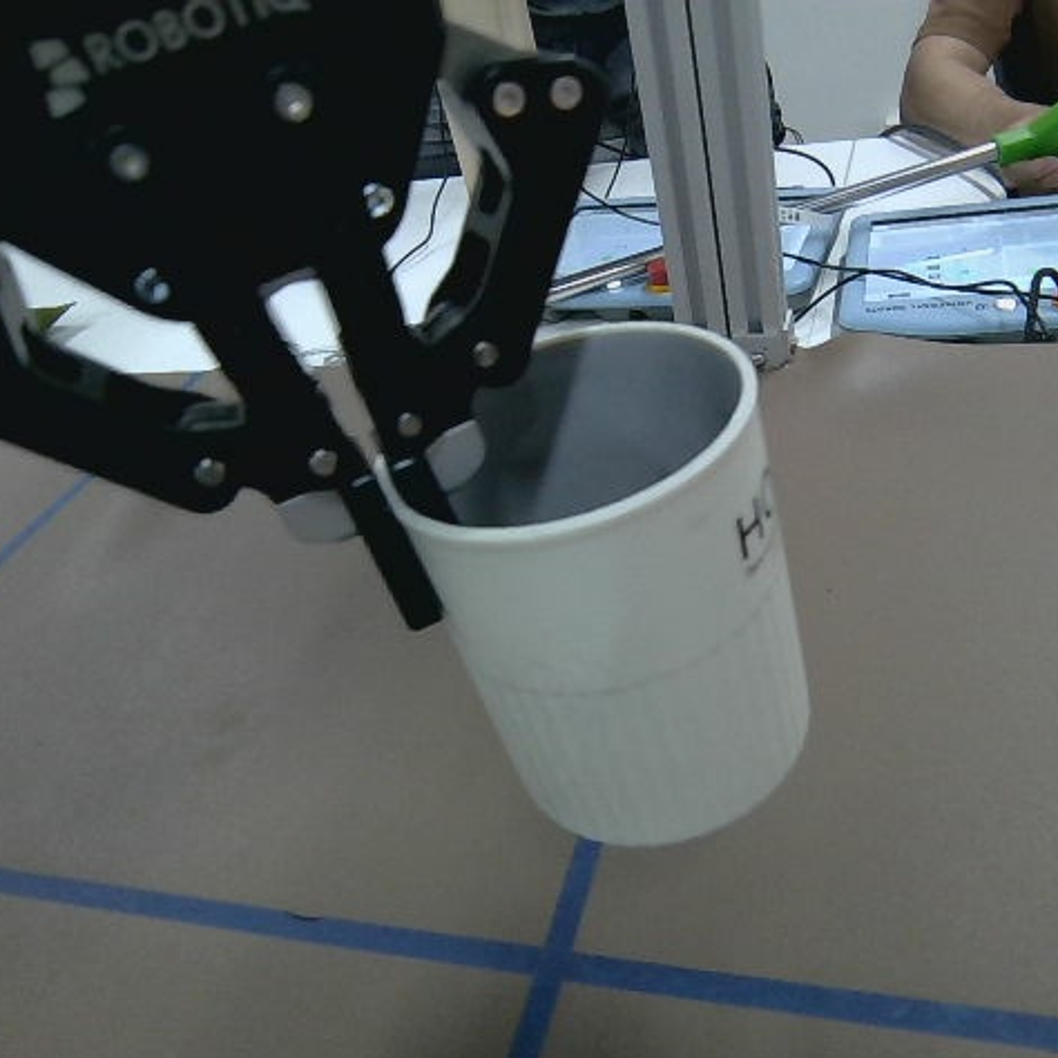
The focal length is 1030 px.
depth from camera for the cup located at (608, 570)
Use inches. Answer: 7.5 inches
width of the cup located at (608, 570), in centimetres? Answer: 7.1 centimetres
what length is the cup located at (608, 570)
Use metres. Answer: 0.116 metres
